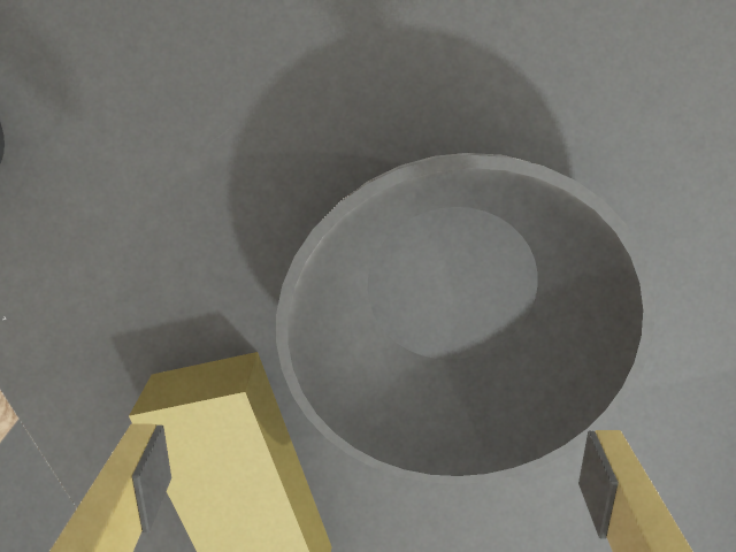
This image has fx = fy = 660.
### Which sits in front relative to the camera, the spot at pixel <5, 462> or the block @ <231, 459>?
the block @ <231, 459>

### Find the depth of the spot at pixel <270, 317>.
0.205 m

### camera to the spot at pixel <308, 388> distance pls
0.179 m

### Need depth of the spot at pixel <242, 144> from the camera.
0.182 m

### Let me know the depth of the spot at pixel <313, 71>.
0.173 m

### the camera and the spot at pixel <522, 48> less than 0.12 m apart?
nope

